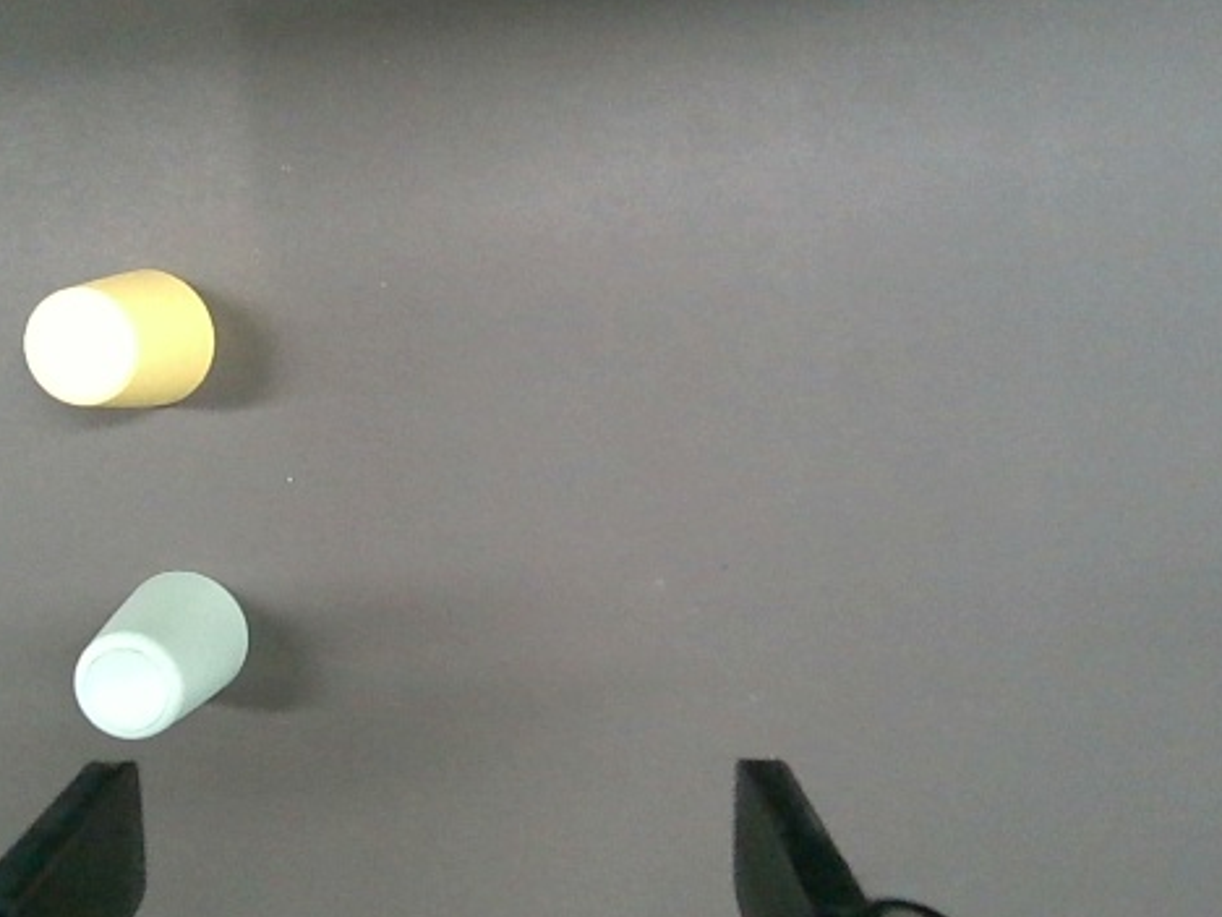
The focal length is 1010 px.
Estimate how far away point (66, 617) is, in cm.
59.1
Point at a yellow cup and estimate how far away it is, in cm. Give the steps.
Location: (126, 338)
Opposite edges: (118, 275), (118, 406)
Span in the image = 406 − 275 = 131 px
True span ≈ 6.7 cm
Distance from the camera = focal length × true span / span in the image = 1010 × 6.7 / 131 = 51.7 cm
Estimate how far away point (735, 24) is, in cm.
52.9
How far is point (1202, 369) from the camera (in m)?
0.55
